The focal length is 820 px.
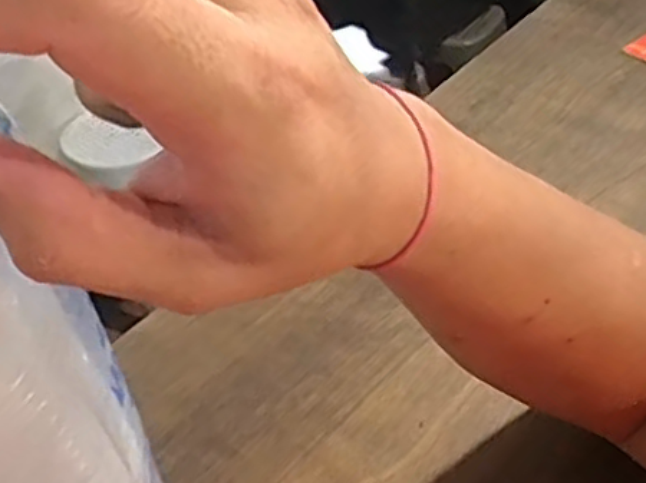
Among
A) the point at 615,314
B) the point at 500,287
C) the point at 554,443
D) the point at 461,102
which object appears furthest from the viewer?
the point at 461,102

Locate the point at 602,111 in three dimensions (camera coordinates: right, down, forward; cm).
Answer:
(21.7, -10.2, 62.1)

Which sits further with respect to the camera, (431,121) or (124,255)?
(431,121)

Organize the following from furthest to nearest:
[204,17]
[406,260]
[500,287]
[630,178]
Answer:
[630,178]
[500,287]
[406,260]
[204,17]

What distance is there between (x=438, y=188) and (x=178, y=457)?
0.28m

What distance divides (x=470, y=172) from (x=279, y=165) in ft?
0.34

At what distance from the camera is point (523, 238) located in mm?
273

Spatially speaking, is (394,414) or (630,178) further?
(630,178)

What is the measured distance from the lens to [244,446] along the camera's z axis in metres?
0.45

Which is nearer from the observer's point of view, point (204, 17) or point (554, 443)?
point (204, 17)

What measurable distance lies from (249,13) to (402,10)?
963 millimetres

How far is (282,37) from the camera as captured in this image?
0.558 ft

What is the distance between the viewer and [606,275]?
0.32 meters

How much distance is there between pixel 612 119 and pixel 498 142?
0.294 ft

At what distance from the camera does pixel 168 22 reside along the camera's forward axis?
146 mm

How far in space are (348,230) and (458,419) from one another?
26.5 cm

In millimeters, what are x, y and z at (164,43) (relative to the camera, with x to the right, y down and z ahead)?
(-27, -34, 145)

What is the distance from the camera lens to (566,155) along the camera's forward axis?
589 mm

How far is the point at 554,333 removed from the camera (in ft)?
1.02

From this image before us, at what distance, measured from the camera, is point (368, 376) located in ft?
1.55

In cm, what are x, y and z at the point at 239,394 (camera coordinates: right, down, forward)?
(-4.8, 8.8, 47.9)

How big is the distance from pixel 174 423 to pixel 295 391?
68mm

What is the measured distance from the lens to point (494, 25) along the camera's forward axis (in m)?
2.05
